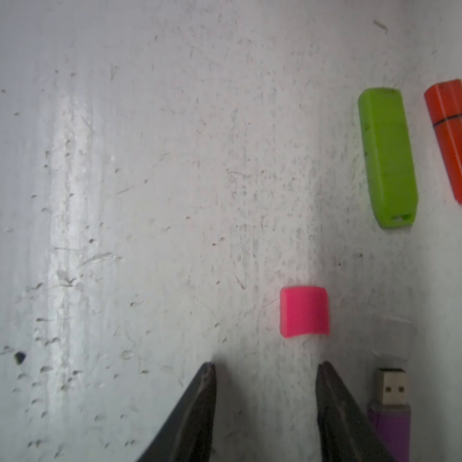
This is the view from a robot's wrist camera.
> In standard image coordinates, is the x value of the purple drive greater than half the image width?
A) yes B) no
A) yes
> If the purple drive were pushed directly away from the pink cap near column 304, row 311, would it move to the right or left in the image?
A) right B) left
A) right
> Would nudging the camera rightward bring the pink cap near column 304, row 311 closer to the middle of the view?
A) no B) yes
B) yes
